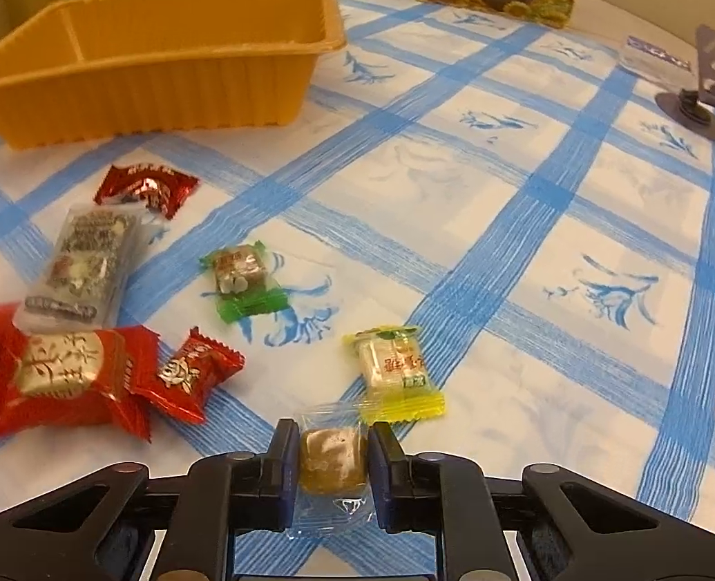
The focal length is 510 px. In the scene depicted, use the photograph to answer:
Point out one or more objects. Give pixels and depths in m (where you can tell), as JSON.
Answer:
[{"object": "clear-wrapped brown candy", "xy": [334, 457]}, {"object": "phone stand", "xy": [708, 86], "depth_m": 0.357}, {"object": "grey bar", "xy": [87, 260], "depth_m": 0.204}, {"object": "green candy", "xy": [237, 273], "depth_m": 0.212}, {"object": "yellow candy", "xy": [397, 370], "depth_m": 0.188}]

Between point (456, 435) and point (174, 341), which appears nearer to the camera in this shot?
point (456, 435)

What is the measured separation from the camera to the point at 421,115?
0.341 m

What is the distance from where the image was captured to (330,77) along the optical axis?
377mm

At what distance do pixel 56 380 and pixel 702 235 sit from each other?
35.5cm

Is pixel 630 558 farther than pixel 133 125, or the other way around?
pixel 133 125

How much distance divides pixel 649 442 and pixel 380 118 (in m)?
0.256

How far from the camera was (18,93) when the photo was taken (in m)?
0.257

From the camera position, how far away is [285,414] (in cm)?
18.5

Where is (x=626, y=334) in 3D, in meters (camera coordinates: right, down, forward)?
(0.127, 0.019, 0.219)

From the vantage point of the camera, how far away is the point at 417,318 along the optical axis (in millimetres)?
219

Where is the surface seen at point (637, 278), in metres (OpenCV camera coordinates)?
(0.149, -0.007, 0.245)

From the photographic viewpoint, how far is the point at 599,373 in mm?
204

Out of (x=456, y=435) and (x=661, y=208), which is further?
(x=661, y=208)

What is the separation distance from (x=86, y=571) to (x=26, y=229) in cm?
25.9

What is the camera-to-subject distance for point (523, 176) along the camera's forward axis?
0.299m

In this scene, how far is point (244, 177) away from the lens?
0.927ft

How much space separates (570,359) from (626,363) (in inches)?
1.14
